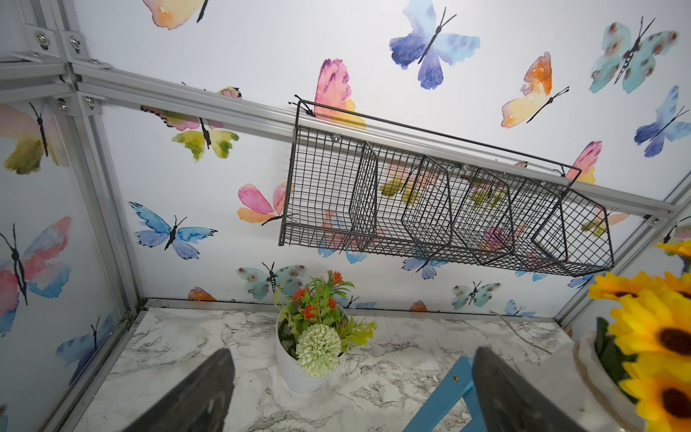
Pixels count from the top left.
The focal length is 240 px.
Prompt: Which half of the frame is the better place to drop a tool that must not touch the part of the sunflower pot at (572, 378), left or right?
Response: left

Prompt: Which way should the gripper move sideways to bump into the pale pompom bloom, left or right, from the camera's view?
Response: left

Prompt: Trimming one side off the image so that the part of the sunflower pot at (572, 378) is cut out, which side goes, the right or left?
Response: right

